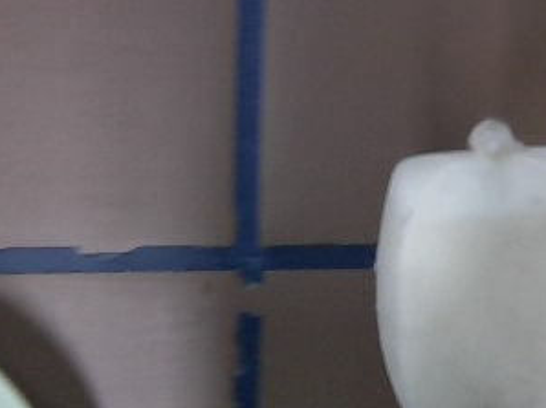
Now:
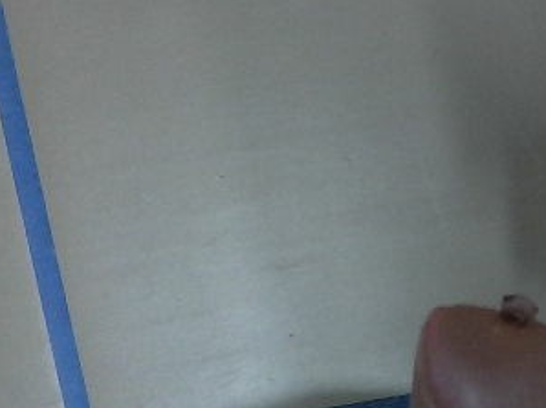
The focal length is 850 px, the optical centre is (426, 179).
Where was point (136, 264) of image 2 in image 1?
out of view
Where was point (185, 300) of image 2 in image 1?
out of view
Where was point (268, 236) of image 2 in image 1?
out of view
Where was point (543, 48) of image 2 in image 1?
out of view
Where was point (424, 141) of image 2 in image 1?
out of view
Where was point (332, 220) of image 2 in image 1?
out of view
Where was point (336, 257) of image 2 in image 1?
out of view
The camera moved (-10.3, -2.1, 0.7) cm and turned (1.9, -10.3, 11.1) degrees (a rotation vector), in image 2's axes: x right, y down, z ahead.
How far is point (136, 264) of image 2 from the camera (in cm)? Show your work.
Same point in image 1: out of view, so can't triangulate
Depth ≈ 33.0 cm
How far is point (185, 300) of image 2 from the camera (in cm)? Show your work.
Same point in image 1: out of view, so can't triangulate
Depth ≈ 33.1 cm
